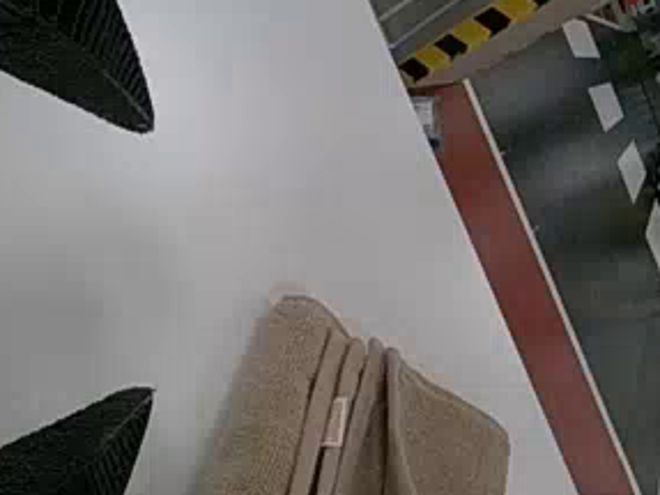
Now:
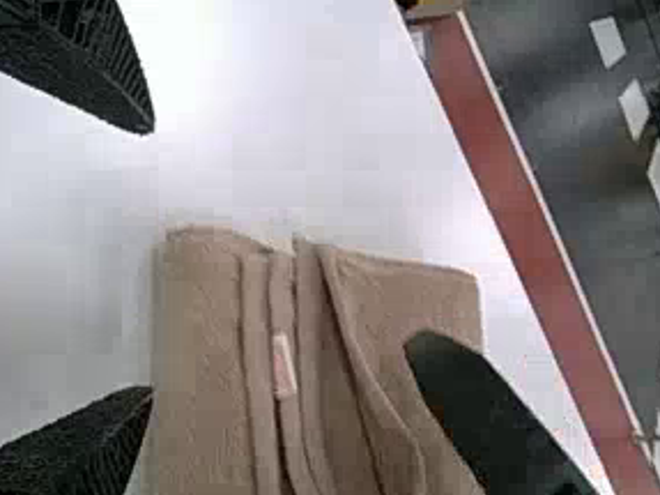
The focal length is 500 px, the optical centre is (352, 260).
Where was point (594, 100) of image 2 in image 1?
[593, 162]
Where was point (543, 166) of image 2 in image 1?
[544, 226]
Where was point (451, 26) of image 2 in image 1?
[457, 93]
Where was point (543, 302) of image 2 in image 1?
[543, 364]
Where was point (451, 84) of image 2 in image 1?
[456, 147]
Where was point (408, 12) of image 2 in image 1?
[417, 82]
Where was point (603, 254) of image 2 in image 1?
[603, 314]
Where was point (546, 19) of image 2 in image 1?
[547, 85]
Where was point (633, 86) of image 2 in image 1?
[631, 148]
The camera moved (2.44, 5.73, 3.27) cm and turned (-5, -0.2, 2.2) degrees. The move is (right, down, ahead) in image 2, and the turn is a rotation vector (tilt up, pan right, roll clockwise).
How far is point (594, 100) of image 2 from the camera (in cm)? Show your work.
Same point in image 1: (593, 162)
Lens distortion: small
Corrected for the turn = (593, 162) rotated by (5, 0.2, -2.2) degrees = (596, 106)
Disparity in y = 106 − 100 = 6 px, too small to triangulate
Estimated depth ≈ 487.0 cm
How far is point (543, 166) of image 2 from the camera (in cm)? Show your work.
Same point in image 1: (544, 226)
Lens distortion: small
Corrected for the turn = (544, 226) rotated by (5, 0.2, -2.2) degrees = (546, 174)
Disparity in y = 174 − 166 = 8 px, too small to triangulate
Estimated depth ≈ 324.8 cm
